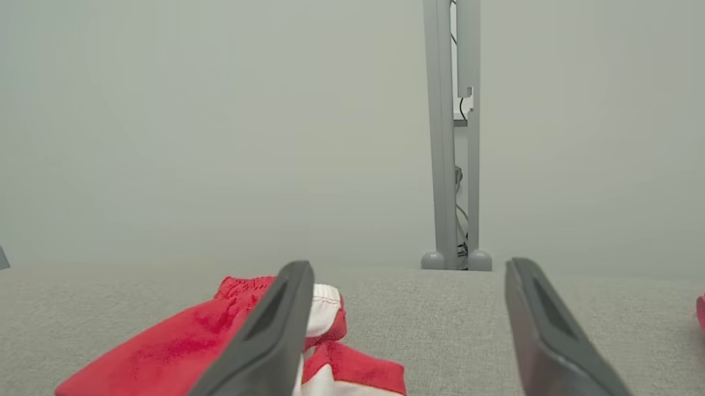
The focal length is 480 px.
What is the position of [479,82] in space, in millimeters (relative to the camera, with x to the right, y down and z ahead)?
(182, -165, 682)

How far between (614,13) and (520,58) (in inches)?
5.02

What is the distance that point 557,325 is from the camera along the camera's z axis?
0.266 feet

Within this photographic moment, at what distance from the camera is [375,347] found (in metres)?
0.333

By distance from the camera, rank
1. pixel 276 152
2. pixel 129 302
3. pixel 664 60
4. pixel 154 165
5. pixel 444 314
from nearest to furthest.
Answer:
pixel 444 314 < pixel 129 302 < pixel 664 60 < pixel 276 152 < pixel 154 165

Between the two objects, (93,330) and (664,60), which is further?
(664,60)

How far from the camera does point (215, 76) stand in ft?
2.605

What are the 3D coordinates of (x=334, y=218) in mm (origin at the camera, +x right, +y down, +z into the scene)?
(-31, 35, 814)

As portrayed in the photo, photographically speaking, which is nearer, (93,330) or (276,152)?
(93,330)

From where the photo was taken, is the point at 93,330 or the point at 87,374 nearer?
the point at 87,374

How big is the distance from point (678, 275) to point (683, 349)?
0.458 m

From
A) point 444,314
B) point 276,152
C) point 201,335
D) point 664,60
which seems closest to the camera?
point 201,335

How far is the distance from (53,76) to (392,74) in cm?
60.0

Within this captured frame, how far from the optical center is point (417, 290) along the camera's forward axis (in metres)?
0.420

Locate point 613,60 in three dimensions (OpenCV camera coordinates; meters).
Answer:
(0.345, -0.183, 0.612)

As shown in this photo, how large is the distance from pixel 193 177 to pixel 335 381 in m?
0.698

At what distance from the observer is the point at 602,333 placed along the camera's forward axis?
322 millimetres

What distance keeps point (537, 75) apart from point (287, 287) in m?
0.643

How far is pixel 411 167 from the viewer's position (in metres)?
0.746

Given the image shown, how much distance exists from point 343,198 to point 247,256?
0.226m

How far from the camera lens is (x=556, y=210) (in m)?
0.701

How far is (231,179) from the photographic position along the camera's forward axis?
0.848m

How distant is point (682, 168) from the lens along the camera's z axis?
2.038ft
